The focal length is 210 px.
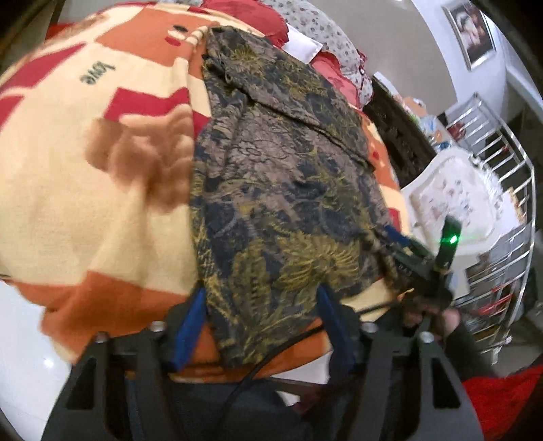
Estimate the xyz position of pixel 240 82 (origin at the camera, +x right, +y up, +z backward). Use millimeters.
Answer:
(-29, 198, -225)

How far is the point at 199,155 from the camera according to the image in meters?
0.142

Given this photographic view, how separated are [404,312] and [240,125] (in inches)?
13.90

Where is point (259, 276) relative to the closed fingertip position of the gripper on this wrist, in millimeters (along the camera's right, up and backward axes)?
(-2, 3, -14)

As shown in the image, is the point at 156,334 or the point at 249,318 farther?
the point at 249,318

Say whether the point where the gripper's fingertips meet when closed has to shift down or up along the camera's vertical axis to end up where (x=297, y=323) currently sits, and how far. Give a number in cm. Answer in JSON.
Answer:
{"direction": "down", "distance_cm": 3.8}

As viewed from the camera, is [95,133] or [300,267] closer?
[95,133]

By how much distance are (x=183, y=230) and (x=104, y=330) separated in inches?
2.91

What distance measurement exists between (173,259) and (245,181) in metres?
0.096

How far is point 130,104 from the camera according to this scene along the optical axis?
0.129 m

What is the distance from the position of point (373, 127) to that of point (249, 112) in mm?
718

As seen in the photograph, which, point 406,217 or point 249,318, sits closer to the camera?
point 249,318

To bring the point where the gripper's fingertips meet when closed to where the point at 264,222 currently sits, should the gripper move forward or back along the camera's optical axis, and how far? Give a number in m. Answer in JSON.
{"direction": "forward", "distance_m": 0.036}

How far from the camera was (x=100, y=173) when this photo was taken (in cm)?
9.3

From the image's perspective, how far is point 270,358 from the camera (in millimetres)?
130

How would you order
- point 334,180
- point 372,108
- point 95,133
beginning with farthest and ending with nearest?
point 372,108
point 334,180
point 95,133

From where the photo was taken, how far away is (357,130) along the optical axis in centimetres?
42.7

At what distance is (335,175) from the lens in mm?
280

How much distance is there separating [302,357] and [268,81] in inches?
15.96

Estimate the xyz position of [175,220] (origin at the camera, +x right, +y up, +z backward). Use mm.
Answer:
(-52, 6, -118)

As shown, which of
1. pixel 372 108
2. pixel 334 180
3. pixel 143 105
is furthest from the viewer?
pixel 372 108

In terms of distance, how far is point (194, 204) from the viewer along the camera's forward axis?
0.125 metres

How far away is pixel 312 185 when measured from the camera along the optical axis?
0.772 ft

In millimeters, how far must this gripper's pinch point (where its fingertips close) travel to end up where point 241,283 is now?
14

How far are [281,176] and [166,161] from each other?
4.72 inches

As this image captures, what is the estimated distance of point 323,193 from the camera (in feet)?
0.791

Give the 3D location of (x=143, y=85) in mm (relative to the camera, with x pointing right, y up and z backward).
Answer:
(-120, 148, -146)
